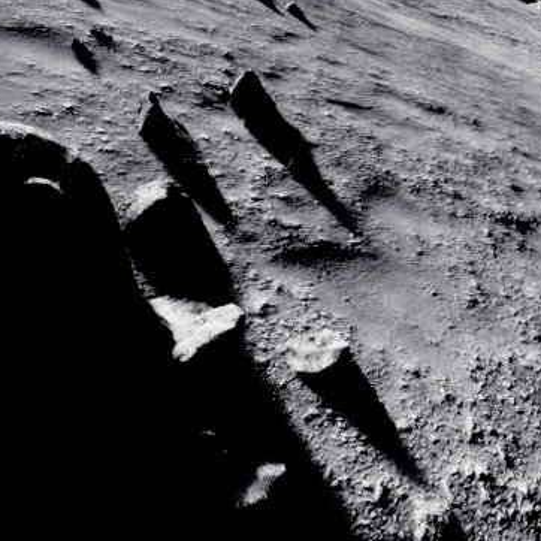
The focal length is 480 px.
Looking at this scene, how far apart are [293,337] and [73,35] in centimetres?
453

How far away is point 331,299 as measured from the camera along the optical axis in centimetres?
364

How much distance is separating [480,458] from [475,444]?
0.30 ft

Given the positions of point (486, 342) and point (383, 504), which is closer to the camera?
point (383, 504)

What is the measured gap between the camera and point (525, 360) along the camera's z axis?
3.91 meters

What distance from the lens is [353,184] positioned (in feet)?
17.1

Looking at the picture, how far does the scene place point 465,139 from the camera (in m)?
8.07

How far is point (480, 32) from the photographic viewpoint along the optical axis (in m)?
23.4

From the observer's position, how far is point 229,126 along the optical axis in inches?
204

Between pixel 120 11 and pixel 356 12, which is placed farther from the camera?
pixel 356 12

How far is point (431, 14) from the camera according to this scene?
73.6ft

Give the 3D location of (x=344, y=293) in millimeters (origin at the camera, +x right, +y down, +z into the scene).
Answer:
(590, 177, 3747)

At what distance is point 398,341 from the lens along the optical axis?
140 inches

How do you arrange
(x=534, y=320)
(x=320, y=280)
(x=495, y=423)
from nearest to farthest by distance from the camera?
(x=495, y=423) → (x=320, y=280) → (x=534, y=320)

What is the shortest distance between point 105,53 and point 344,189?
10.2ft

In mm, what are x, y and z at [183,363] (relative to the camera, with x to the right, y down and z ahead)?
(-428, 460, 2481)

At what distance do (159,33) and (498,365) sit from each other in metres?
5.88

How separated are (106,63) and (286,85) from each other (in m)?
2.57

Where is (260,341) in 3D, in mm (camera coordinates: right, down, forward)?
(-52, 442, 3082)

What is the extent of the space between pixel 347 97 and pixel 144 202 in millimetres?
5192

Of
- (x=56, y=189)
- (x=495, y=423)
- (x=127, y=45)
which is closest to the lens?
(x=56, y=189)

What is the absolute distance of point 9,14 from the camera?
17.3ft

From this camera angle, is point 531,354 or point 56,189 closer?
point 56,189
